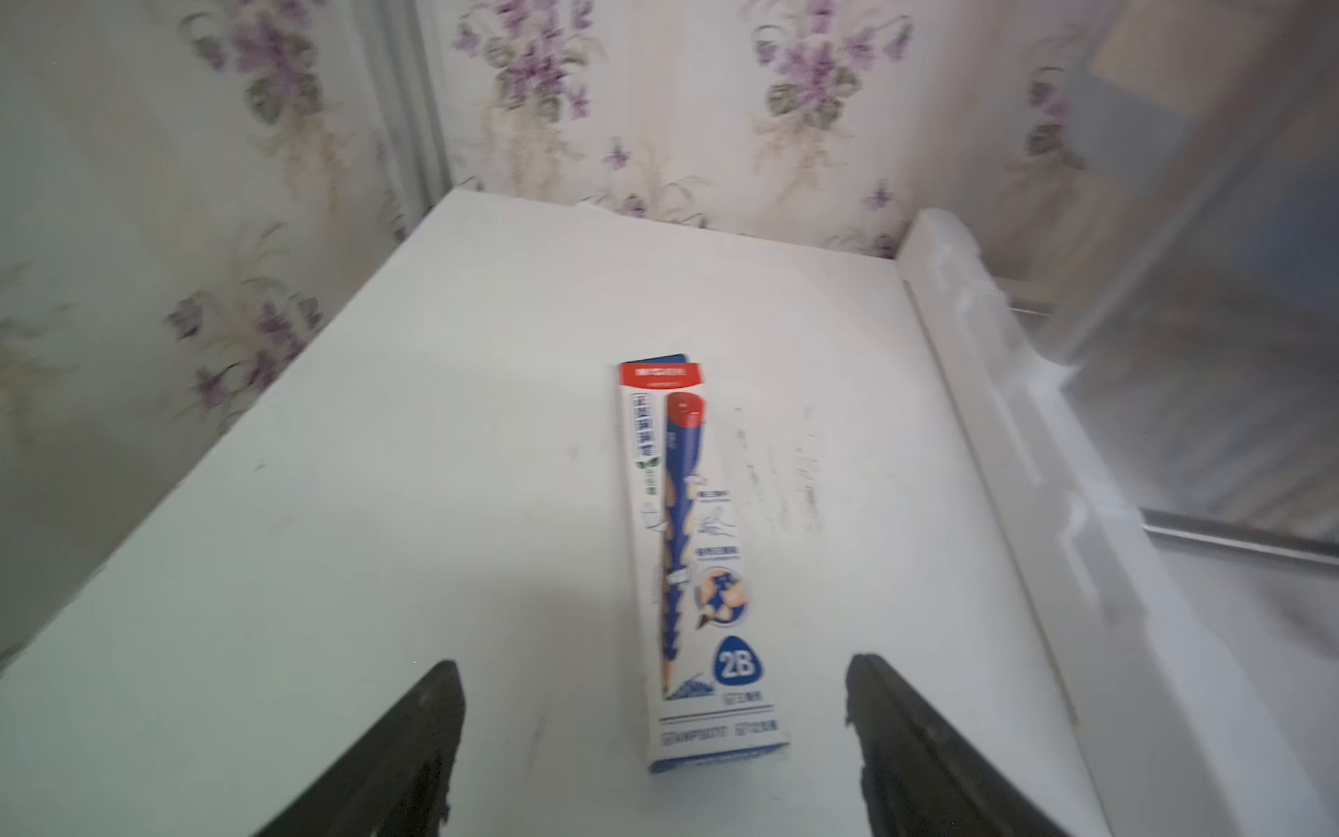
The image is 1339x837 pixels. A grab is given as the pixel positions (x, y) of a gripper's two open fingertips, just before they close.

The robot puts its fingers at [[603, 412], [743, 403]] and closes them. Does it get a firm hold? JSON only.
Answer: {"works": false, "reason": "off_balance"}

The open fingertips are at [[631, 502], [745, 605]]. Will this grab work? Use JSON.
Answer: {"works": false, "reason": "too_narrow"}

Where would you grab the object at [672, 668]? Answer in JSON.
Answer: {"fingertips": [[600, 515], [748, 504]]}

